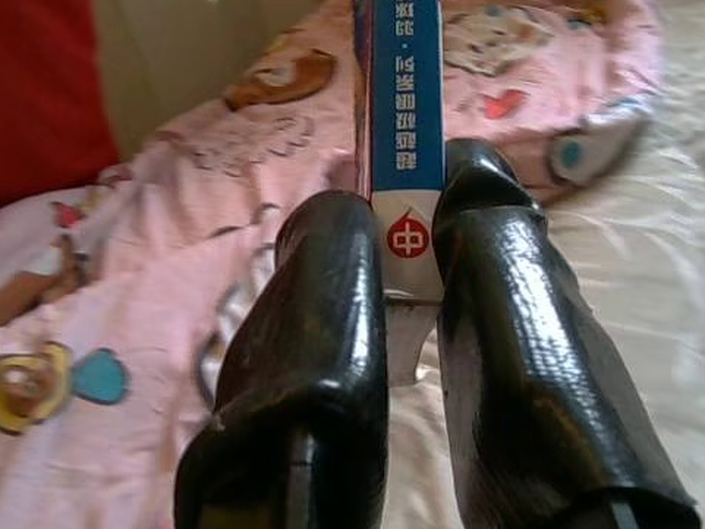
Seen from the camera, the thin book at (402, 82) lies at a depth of 9.3 centimeters.
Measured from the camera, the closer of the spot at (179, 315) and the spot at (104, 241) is the spot at (179, 315).
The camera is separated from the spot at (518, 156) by 59.2 centimeters.
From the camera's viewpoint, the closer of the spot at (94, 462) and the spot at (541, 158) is the spot at (94, 462).
